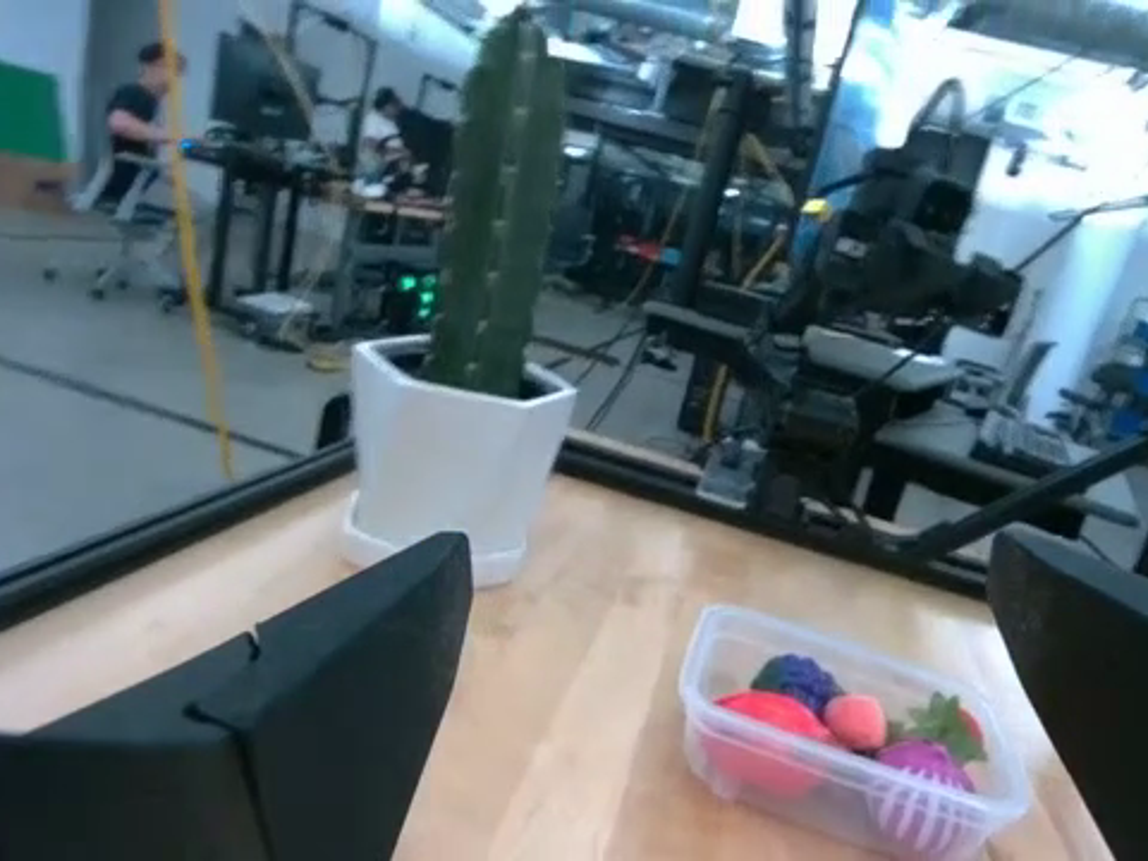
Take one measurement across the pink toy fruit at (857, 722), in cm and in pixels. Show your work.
Actual size ~ 3.1 cm
Edges: (826, 722), (886, 722)
Apparent size = 886 - 826 = 60 px
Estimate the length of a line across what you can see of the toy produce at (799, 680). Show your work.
Actual size ~ 4.2 cm
Edges: (763, 666), (837, 695)
Apparent size = sqrt((837 - 763)**2 + (695 - 666)**2) = 79 px
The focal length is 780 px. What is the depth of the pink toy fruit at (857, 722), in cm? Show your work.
Depth = focal length * actual size / apparent size = 780 * 3.1 / 60 = 40.3 cm
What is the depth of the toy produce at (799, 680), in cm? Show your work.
Depth = focal length * actual size / apparent size = 780 * 4.2 / 79 = 41.5 cm
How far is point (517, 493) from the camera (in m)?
0.500
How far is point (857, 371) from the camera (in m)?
1.073
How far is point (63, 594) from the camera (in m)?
0.378
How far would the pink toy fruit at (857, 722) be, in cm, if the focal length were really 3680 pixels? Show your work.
Depth = focal length * actual size / apparent size = 3680 * 3.1 / 60 = 190.1 cm
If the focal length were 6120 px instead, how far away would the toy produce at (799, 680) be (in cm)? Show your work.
Depth = focal length * actual size / apparent size = 6120 * 4.2 / 79 = 325.4 cm
